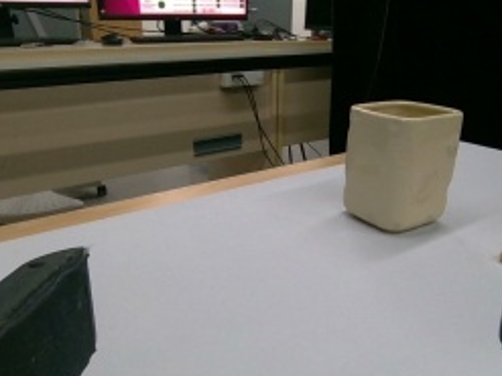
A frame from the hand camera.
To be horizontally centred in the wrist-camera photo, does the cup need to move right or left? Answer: Left
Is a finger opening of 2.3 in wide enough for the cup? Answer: No
